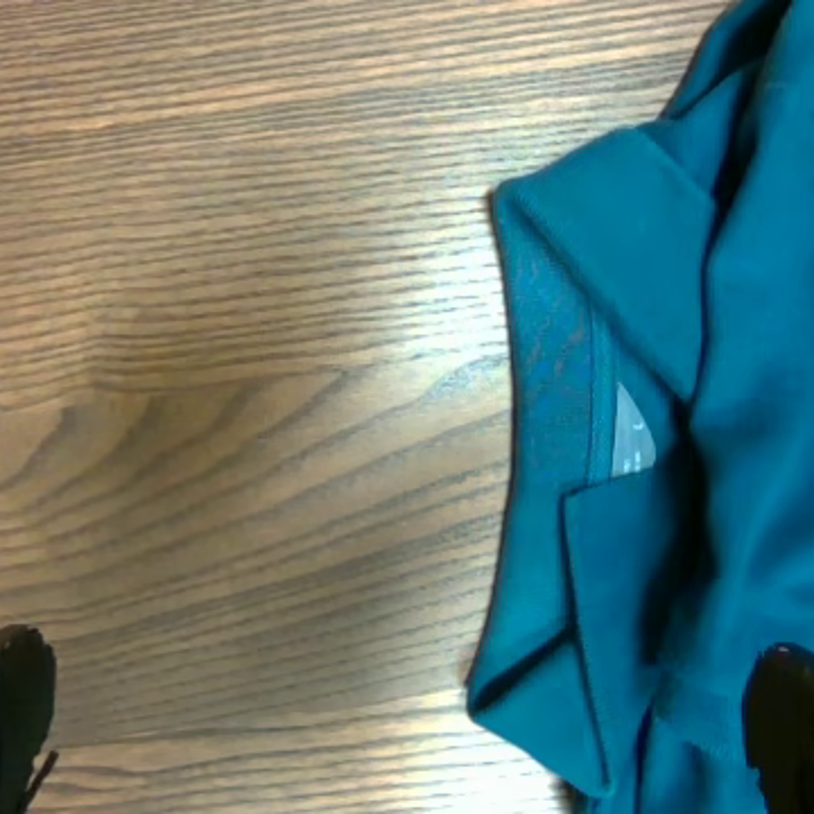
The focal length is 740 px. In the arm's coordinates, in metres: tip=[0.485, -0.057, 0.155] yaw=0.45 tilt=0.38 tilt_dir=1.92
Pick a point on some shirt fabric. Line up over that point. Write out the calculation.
Shirt fabric: pixel (797, 270)
Going straight down, the gripper lands at: (384, 469)
Offset right in the image: about 0.131 m
Offset up in the image: about 0.068 m
Image right, in the arm's axes = (cos(yaw), sin(yaw)) = (cos(0.45), sin(0.45)) = (0.900, 0.435)
Image up, in the arm's axes = (-sin(yaw), cos(yaw)) = (-0.435, 0.900)
Move = offset right * image right + offset up * image up = 0.131 * (0.900, 0.435) + 0.068 * (-0.435, 0.900) = (0.088, 0.118) m
Target = tip + move = (0.485, -0.057) + (0.088, 0.118) = (0.573, 0.061) m
Length of the move = sqrt(0.088^2 + 0.118^2) = 0.147 m
Already lined up (within 0.02 m)? 0.147 >= 0.02, so no
